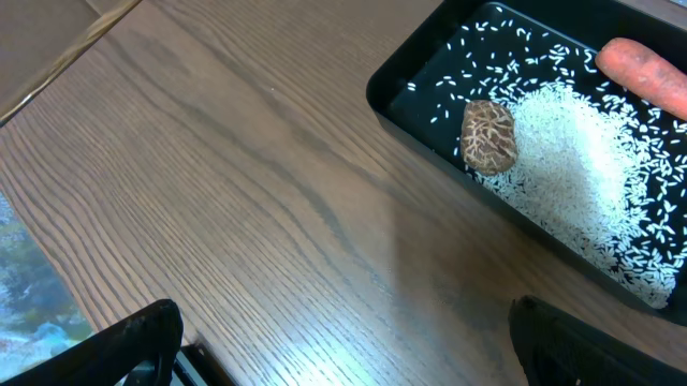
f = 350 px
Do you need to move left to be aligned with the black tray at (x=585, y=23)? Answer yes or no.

No.

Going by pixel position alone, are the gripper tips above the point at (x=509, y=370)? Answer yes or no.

Yes.

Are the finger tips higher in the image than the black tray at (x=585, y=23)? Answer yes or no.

No.

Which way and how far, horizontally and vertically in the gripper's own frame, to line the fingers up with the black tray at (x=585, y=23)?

7.8 inches right, 2.9 inches up.

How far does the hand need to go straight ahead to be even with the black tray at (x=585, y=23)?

9.8 inches.

